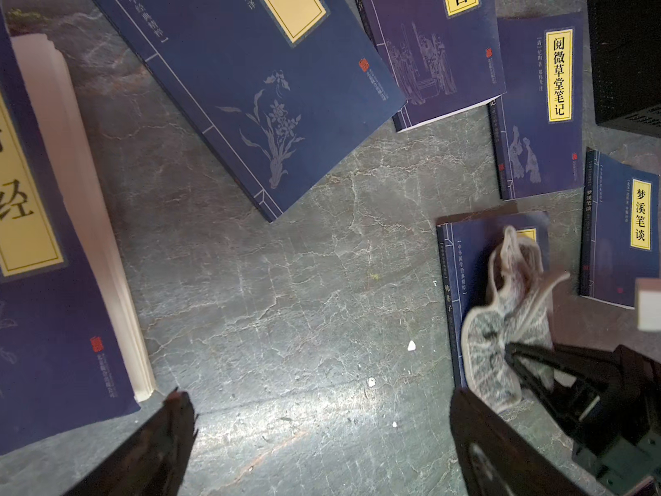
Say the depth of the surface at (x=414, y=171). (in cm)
26.4cm
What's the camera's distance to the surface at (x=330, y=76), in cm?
19.9cm
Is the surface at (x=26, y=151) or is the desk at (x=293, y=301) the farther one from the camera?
The desk at (x=293, y=301)
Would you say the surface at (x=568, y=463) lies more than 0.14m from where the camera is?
Yes
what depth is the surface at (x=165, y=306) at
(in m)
0.174m
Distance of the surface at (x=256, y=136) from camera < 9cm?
No
